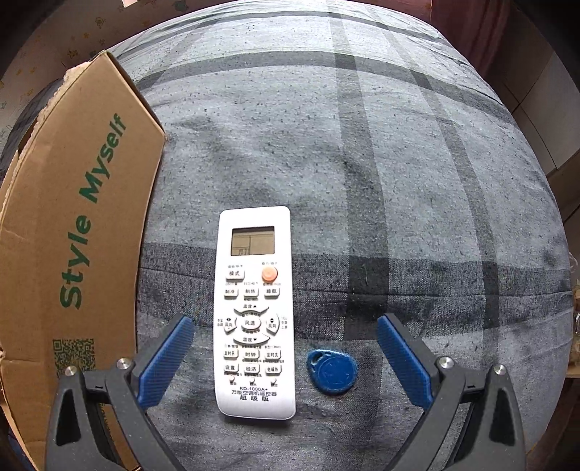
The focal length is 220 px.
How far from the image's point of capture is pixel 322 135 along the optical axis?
0.559ft

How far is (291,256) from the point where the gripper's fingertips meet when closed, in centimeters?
3.7

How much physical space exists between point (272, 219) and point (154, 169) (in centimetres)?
11.4

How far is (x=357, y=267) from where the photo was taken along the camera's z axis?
0.451 ft

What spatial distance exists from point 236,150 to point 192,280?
0.359 ft

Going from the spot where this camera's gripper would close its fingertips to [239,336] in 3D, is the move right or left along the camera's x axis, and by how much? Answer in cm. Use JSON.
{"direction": "left", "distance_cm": 2.7}

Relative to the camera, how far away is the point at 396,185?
15.4 cm

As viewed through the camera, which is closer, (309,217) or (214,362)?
(214,362)

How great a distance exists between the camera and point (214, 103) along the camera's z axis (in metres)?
0.193

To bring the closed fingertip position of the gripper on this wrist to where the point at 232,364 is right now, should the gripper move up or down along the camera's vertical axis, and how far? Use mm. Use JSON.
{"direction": "down", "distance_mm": 27}

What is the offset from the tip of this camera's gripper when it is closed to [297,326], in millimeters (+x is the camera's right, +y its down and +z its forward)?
(6, 10, 3)

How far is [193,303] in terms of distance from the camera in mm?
136

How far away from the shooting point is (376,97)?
188 millimetres

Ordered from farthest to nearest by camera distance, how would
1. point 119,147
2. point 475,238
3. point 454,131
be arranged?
point 454,131
point 475,238
point 119,147

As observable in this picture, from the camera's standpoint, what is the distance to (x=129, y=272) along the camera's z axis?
12.9cm

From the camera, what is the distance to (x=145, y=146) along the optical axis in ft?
0.457

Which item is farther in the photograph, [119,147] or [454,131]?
[454,131]

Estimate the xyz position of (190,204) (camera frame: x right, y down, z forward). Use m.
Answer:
(-0.073, -0.035, 0.156)

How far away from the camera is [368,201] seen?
0.494 feet

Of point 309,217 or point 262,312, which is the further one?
point 309,217

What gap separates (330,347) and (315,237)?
7.2 centimetres

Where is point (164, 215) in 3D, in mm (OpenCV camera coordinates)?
(-95, -28, 155)

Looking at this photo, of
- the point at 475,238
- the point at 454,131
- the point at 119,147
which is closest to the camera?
the point at 119,147

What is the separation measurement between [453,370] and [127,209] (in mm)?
203

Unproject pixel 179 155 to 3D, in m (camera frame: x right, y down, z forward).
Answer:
(-0.096, -0.086, 0.171)

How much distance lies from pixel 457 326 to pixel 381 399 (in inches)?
3.00

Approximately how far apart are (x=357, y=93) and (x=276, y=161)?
13.6cm
